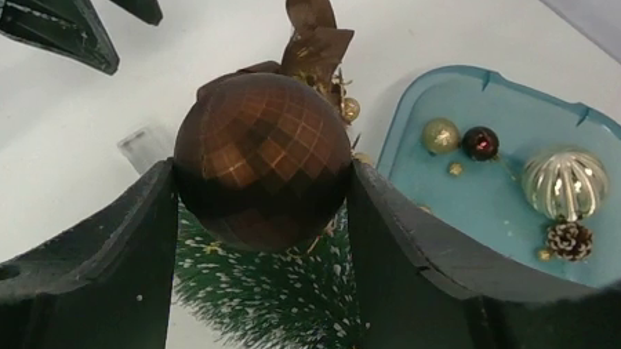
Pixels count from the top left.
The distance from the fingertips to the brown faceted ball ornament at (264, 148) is 0.019m.
